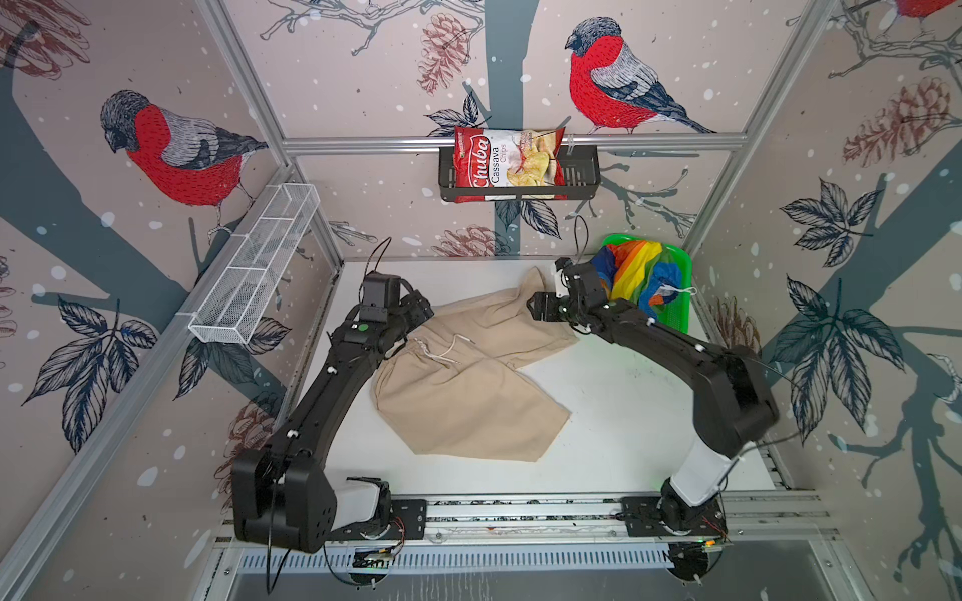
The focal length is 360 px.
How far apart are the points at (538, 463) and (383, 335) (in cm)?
48.4
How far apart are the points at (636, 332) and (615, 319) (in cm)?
4.6
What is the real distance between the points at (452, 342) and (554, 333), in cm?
29.4
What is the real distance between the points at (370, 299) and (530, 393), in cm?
49.2
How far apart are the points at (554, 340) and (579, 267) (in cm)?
32.7
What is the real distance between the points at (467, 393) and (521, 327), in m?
0.24
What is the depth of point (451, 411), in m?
0.91
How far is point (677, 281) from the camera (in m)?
1.05
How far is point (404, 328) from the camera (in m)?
0.71
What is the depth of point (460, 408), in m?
0.91
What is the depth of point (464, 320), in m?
1.07
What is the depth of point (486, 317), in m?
1.09
